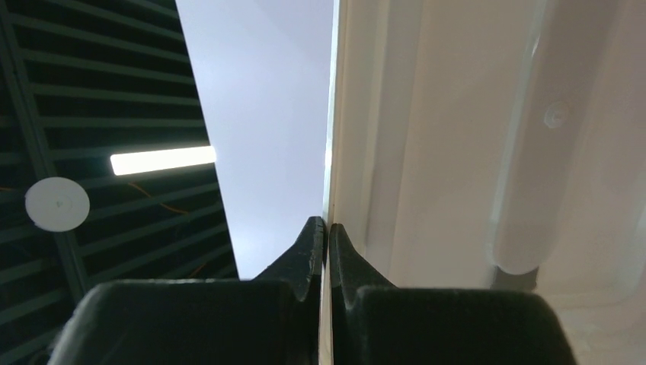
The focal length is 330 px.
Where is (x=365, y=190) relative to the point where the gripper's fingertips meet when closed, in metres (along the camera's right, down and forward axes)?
(0.019, -0.016, 0.018)

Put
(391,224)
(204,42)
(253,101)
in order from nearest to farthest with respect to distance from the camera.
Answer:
(391,224) → (253,101) → (204,42)

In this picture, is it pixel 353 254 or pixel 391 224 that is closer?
pixel 353 254

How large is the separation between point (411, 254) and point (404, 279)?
0.052ft

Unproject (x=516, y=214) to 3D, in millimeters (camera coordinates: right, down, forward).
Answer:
(110, 17, 191)

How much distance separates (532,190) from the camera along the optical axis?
0.188m

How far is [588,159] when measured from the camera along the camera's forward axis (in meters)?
0.188

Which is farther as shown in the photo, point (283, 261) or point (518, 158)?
point (518, 158)

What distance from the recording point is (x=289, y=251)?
0.103 m

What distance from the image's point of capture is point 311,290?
73 millimetres

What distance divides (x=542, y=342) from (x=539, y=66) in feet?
0.611

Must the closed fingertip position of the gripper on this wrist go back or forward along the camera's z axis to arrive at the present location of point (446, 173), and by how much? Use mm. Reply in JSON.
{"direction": "forward", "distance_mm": 31}

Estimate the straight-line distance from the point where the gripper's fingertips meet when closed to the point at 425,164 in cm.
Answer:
6.6

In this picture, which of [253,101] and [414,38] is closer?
[414,38]

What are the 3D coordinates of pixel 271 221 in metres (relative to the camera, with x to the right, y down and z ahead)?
(-0.109, 0.068, 0.630)

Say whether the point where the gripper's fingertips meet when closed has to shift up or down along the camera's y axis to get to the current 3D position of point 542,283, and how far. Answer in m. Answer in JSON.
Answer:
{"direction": "down", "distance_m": 0.043}

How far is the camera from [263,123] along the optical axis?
2.196 feet

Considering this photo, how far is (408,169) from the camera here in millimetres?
175

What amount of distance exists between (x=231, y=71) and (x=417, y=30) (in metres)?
0.641

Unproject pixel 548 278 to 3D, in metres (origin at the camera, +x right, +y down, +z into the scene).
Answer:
(0.138, 0.058, 0.205)

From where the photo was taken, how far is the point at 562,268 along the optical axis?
0.203 m

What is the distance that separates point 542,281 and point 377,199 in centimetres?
12.6

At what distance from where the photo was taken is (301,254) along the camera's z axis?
0.100 metres

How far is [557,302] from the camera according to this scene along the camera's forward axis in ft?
0.681

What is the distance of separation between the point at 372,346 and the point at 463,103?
16.7cm

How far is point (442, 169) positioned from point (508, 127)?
43 millimetres

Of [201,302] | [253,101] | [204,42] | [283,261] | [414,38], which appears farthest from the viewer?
[204,42]
